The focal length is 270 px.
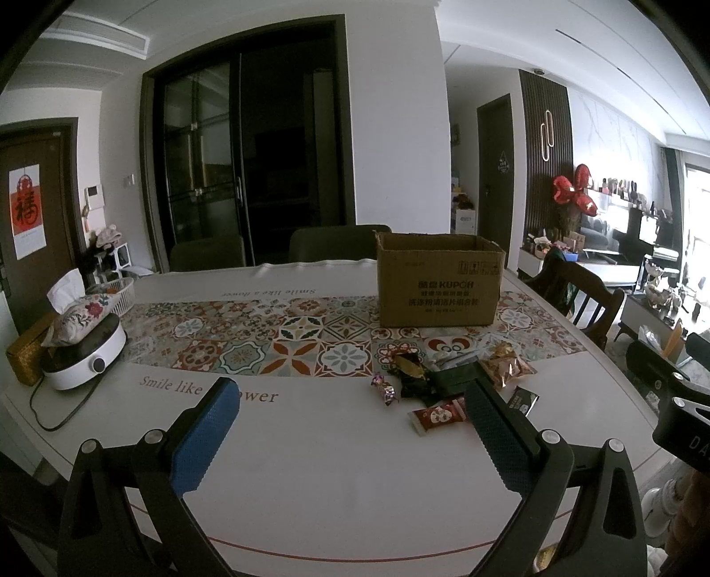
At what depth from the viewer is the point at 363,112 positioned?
130.5 cm

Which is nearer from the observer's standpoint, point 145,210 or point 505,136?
point 145,210

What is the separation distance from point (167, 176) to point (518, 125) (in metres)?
3.21

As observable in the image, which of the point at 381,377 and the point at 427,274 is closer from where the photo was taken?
the point at 381,377

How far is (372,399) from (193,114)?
2106 mm

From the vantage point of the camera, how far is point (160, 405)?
324 millimetres

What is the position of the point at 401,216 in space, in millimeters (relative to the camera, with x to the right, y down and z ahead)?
(300, -515, 1583)

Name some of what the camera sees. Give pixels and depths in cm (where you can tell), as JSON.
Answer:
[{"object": "patterned tile runner", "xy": [266, 337], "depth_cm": 50.2}, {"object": "white cooker", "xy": [84, 355]}, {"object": "open cardboard box", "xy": [439, 289], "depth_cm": 46.3}, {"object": "white table", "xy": [310, 465], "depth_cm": 25.6}, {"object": "tissue pouch", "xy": [75, 315]}]

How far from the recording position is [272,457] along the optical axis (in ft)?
0.87

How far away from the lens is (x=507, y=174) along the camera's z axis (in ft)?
8.21

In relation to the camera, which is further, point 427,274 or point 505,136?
point 505,136

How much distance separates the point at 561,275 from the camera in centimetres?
68.5

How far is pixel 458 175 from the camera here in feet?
12.31

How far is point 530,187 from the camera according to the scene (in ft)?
6.89

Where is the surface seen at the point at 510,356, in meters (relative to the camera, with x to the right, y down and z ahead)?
(0.236, 0.081, 0.352)

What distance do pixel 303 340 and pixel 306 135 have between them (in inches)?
61.33

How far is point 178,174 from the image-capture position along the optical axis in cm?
153.8

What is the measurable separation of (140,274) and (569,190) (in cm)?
392.4
